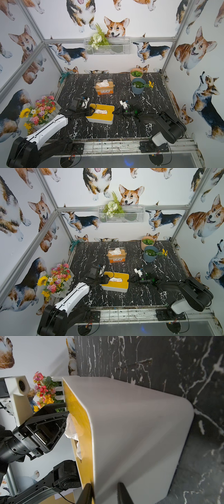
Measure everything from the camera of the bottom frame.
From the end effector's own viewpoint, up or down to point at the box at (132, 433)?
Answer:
Up
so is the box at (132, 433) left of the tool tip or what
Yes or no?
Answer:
No
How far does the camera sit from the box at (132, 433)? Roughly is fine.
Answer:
0.08 m
